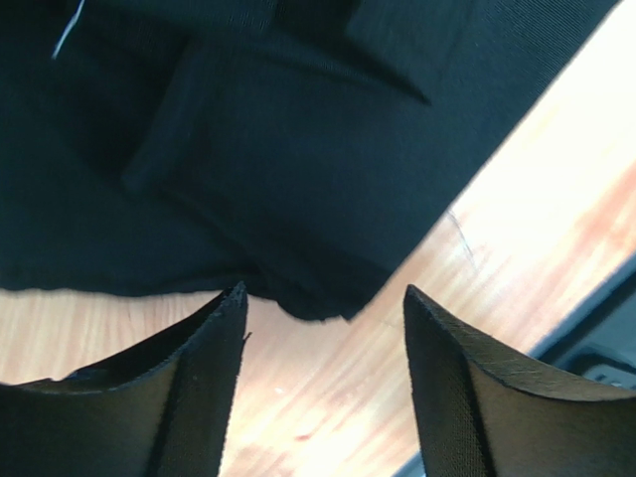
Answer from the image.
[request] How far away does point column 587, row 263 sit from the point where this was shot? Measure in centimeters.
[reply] Roughly 19.4 centimeters
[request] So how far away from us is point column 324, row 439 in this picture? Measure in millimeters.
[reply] Roughly 233 millimeters
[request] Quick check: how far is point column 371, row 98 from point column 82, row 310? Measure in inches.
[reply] Roughly 4.7 inches
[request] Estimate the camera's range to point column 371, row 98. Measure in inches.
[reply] Roughly 4.9 inches
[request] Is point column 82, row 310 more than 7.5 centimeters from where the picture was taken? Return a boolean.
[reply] True
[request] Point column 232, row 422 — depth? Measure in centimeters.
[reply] Roughly 20.4 centimeters
